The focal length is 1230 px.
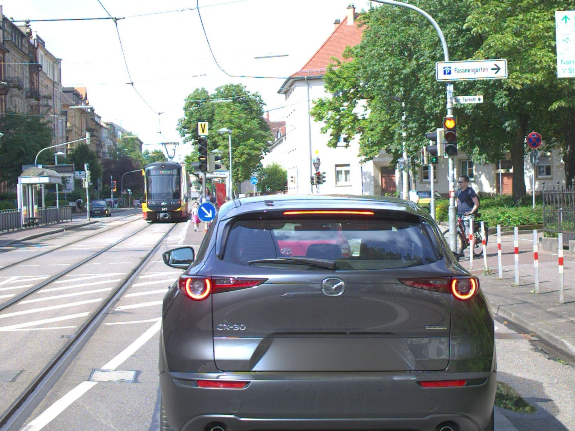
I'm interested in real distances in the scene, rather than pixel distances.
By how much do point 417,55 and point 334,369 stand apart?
42224 millimetres

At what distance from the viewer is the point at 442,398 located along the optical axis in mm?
6022

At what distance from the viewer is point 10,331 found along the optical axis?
14.0 m

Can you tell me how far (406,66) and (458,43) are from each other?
2.66 metres

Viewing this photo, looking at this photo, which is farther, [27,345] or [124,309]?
[124,309]

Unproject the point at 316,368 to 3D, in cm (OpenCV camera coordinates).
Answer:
(15, 76, 617)

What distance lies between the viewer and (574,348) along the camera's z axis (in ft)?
40.1

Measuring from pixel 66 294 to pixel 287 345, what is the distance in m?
13.6

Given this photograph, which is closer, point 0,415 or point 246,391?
point 246,391

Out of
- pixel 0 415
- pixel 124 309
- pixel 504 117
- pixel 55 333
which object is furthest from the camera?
pixel 504 117

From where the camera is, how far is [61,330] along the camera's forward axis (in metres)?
14.0

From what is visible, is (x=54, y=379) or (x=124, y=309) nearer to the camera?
(x=54, y=379)

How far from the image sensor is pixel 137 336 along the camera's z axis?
43.7 ft

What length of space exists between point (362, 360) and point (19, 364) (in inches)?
232

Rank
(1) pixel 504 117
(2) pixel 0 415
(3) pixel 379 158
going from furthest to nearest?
(3) pixel 379 158 > (1) pixel 504 117 > (2) pixel 0 415

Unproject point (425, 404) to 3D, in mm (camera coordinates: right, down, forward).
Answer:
(670, 912, 5966)

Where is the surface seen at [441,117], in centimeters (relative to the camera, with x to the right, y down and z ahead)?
(576, -363, 4603)

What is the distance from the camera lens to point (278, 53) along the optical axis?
60.5m

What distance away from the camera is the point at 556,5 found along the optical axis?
38088mm

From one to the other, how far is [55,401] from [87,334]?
4.47m

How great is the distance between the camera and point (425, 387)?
5994 millimetres

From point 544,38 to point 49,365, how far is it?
80.2ft

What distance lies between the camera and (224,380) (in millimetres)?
6007
